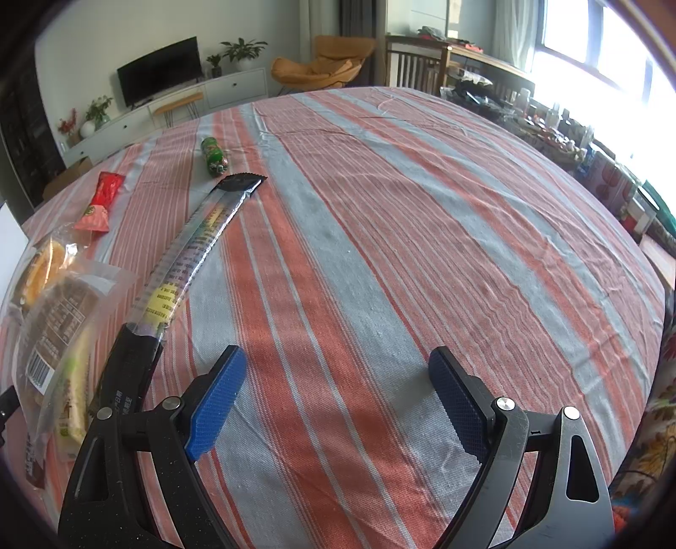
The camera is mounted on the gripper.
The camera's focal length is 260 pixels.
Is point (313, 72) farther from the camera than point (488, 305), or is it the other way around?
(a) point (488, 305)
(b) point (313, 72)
b
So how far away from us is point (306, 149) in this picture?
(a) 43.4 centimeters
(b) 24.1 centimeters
b
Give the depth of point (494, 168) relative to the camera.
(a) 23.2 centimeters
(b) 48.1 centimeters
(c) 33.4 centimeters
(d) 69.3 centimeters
a
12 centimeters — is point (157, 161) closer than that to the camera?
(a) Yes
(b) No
b
